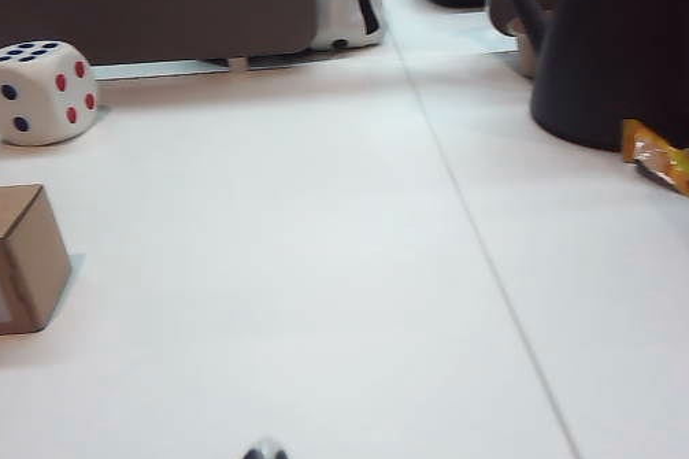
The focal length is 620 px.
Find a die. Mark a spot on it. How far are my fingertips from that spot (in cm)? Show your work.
Where the fingertips would meet: pixel (266, 451), depth ≈ 9.6 cm
Die: pixel (34, 87), depth ≈ 56.7 cm
Forward = object depth - fingertip depth = 56.7 - 9.6 = 47.1 cm
Right of the fingertips ≈ -25.3 cm
Down from the fingertips ≈ -14.8 cm
Distance = sqrt(forward^2 + right^2 + down^2) = sqrt(47.1^2 + (-25.3)^2 + (-14.8)^2) = 55.5 cm
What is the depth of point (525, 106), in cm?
60.8
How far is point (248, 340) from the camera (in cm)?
35.1
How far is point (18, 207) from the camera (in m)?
0.37
